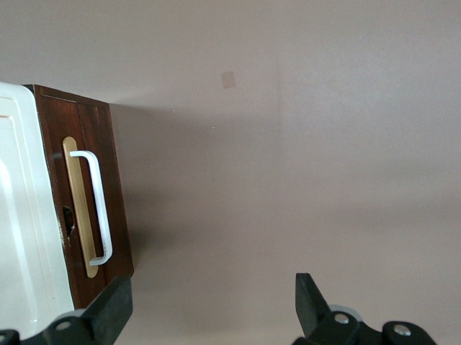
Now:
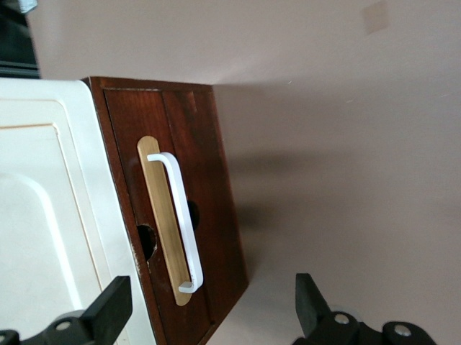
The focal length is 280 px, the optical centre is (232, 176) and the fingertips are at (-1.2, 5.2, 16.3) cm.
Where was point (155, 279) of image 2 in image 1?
[73, 252]
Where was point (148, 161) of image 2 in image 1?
[70, 156]
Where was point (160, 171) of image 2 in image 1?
[77, 165]
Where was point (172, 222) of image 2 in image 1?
[85, 208]
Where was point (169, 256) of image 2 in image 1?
[83, 235]
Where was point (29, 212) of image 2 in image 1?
out of view
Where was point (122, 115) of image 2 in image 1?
[53, 117]
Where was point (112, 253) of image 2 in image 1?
[45, 225]
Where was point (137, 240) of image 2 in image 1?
[62, 218]
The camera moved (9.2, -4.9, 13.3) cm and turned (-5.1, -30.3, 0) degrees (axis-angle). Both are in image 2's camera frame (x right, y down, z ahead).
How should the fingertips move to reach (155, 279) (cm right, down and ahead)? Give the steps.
In image 1: (73, 252)
Lens distortion: small
Without the rotation = (73, 252) rotated by (5.1, 30.3, 0) degrees = (237, 217)
Shift in x = 237 - 155 = 82 px
Pixels from centre = 237 - 232 = 5 px
Depth = (focal length * move right - pixels from centre * move ahead) / shift = (280 * 9.2 - 5 * 13.3) / 82 = (2576 - 66.5) / 82 = 2509.5 / 82 = 30.6 cm
Right of the camera = (x - centre x) * depth / focal length = (155 - 232) * 30.6 / 280 = -8.4 cm
Down from the camera = (y - centre y) * depth / focal length = (279 - 176) * 30.6 / 280 = 11.3 cm
From the fingertips = (right, down, depth) - fingertips = (-8.4, 11.3, 30.6) - (-1.2, 5.2, 16.3) = (-7.2, 6.1, 14.3) cm
If I closed now, would that point be between the fingertips? no
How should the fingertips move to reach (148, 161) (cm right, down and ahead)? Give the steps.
In image 1: (70, 156)
Lens distortion: small
Without the rotation = (70, 156) rotated by (5.1, 30.3, 0) degrees = (233, 135)
Shift in x = 233 - 148 = 85 px
Pixels from centre = 233 - 232 = 1 px
Depth = (focal length * move right - pixels from centre * move ahead) / shift = (280 * 9.2 - 1 * 13.3) / 85 = (2576 - 13.3) / 85 = 2562.7 / 85 = 30.1 cm
Right of the camera = (x - centre x) * depth / focal length = (148 - 232) * 30.1 / 280 = -9.0 cm
Down from the camera = (y - centre y) * depth / focal length = (161 - 176) * 30.1 / 280 = -1.6 cm
From the fingertips = (right, down, depth) - fingertips = (-9.0, -1.6, 30.1) - (-1.2, 5.2, 16.3) = (-7.8, -6.8, 13.8) cm
If I closed now, would that point be between the fingertips? no
